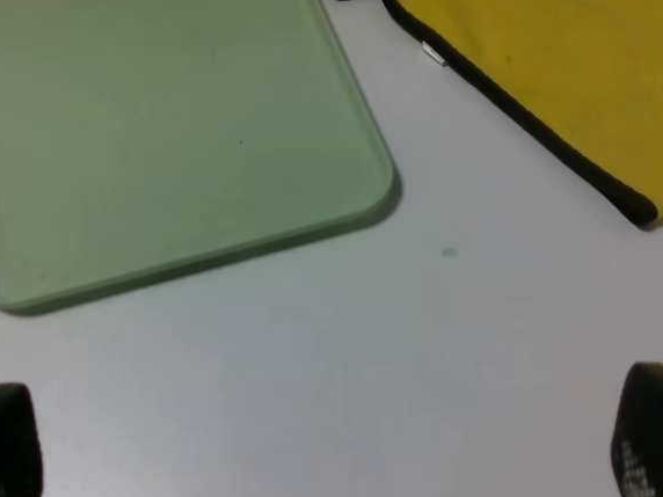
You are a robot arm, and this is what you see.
What's the left-right and up-down distance between where the gripper is pointing and the towel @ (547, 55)? Reply in plain English. -> 6.7 inches to the right and 0.4 inches up in the gripper's own frame.
How far left or right should I steer the arm to line up with the tray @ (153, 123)? Tell me briefly. -> About 3.9 inches to the left, I think.
Is the towel still farther away than 10 inches along the line the tool tip is pointing? -> yes
Depth to the tray, please. Answer in a sentence. -> I'd say 19.0 inches.
